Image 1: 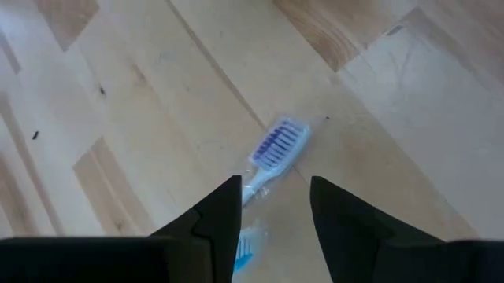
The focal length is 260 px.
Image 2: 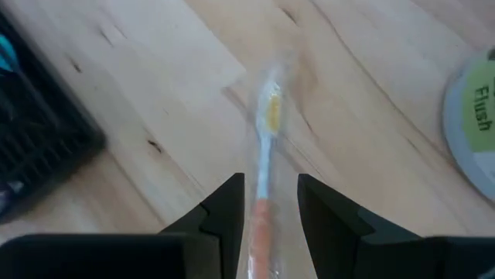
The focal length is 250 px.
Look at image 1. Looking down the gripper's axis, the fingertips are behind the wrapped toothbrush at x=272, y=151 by 23 mm.
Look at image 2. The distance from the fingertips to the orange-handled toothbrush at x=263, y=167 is 37 mm.
